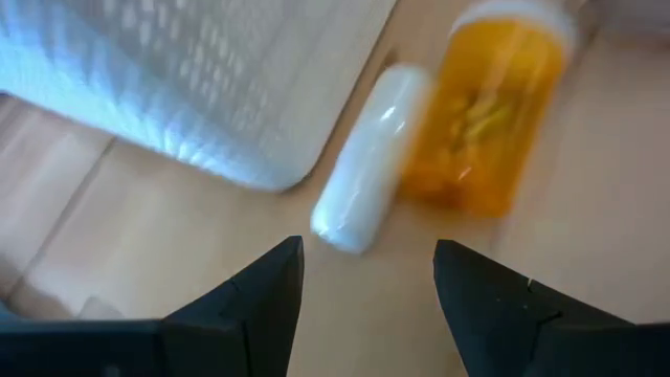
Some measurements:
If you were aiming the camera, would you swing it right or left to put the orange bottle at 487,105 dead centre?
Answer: Right
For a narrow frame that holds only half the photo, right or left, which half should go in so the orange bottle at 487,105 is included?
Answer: Right
